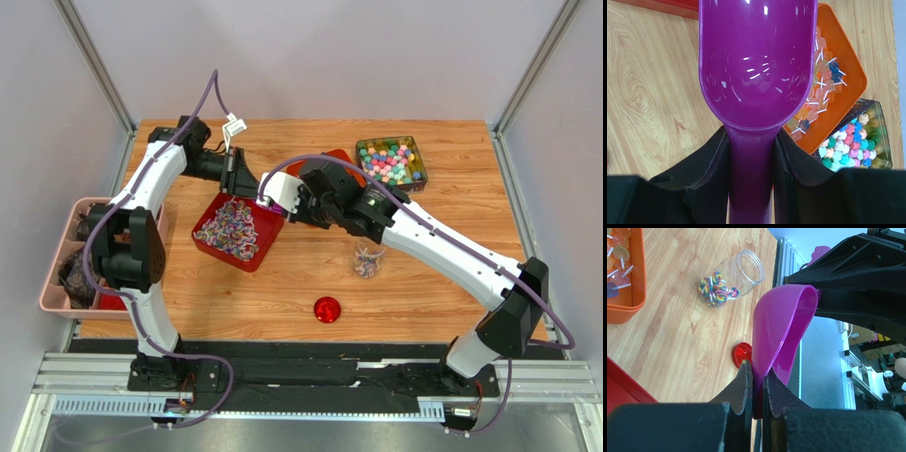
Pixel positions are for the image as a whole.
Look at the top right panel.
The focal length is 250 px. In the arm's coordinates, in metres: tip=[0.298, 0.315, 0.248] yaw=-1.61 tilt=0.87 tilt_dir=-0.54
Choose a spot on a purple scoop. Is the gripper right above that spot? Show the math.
Purple scoop: at (757, 52)
Going straight down, the gripper lands at: (671, 95)
Gap right in the picture ≈ -0.008 m, ignoring height (the point only appears right of the landing spot because of the viewpoint)
Gap up in the picture ≈ 0.046 m
Picture right, in the arm's axes = (cos(yaw), sin(yaw)) = (cos(-1.61), sin(-1.61)) = (-0.039, -0.999)
Picture up, in the arm's axes = (-sin(yaw), cos(yaw)) = (0.999, -0.039)
Move = gap right · picture right + gap up · picture up = -0.008 · (-0.039, -0.999) + 0.046 · (0.999, -0.039) = (0.046, 0.006) m
New position = tip + move = (0.298, 0.315) + (0.046, 0.006) = (0.344, 0.321) m
Distance to move = √(0.046² + 0.006²) = 0.046 m
Lined up (within 0.02 m)? 0.046 ≥ 0.02, so no
